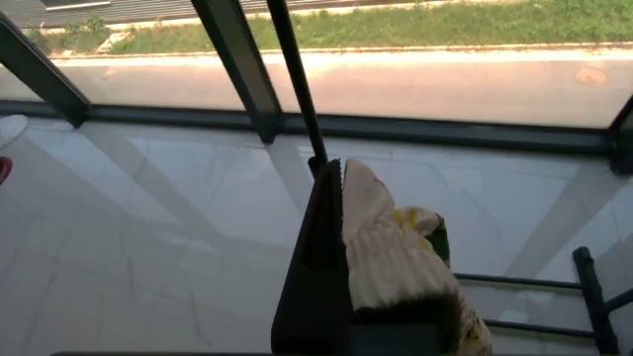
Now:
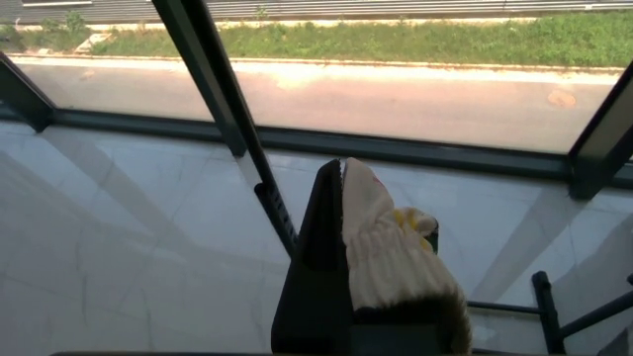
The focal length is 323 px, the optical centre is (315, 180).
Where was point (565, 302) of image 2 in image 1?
[609, 276]
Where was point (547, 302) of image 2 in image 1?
[590, 277]
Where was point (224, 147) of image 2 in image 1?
[253, 135]
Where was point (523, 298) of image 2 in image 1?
[564, 273]
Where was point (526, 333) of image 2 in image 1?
[568, 308]
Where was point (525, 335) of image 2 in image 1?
[567, 310]
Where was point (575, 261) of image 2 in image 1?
[618, 236]
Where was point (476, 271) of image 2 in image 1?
[513, 248]
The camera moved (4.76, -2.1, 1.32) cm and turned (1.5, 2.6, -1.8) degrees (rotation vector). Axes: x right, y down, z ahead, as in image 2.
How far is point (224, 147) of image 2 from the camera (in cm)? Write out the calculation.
In image 1: (253, 135)
Lens distortion: small
Corrected for the turn = (253, 135) rotated by (-1.5, -2.6, 1.8) degrees = (239, 141)
Parallax in x = 239 − 224 = 15 px
Pixels from centre = 239 − 315 = -76 px
Depth = (focal length × move right − pixels from centre × move ahead) ÷ parallax = (323 × 4.76 − (-76) × 1.32) ÷ 15 = (1537.48 − (-100.32)) ÷ 15 = 1637.8 ÷ 15 = 109.2 cm
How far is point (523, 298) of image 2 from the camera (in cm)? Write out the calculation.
In image 1: (564, 273)
Lens distortion: small
Corrected for the turn = (564, 273) rotated by (-1.5, -2.6, 1.8) degrees = (540, 286)
Parallax in x = 540 − 523 = 17 px
Pixels from centre = 540 − 315 = 225 px
Depth = (focal length × move right − pixels from centre × move ahead) ÷ parallax = (323 × 4.76 − 225 × 1.32) ÷ 17 = (1537.48 − 297) ÷ 17 = 1240.48 ÷ 17 = 73.0 cm
